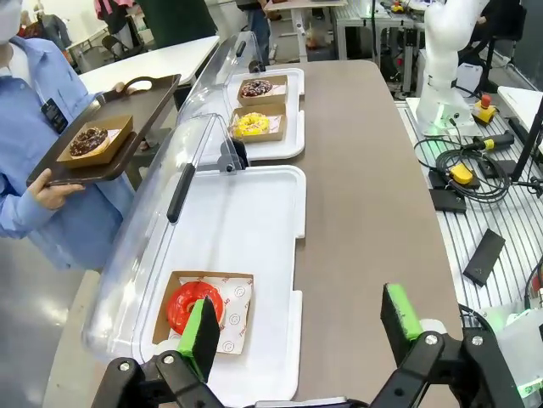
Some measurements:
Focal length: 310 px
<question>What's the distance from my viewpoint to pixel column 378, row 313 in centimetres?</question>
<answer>roughly 43.9 cm</answer>
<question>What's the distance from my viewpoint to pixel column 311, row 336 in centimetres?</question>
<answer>roughly 42.2 cm</answer>
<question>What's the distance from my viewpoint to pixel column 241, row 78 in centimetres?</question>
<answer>roughly 101.1 cm</answer>
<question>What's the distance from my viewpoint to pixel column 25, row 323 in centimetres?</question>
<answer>roughly 131.1 cm</answer>
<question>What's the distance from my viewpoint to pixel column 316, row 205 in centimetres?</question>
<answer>roughly 59.8 cm</answer>
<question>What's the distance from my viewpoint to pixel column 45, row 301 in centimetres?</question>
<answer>roughly 141.0 cm</answer>
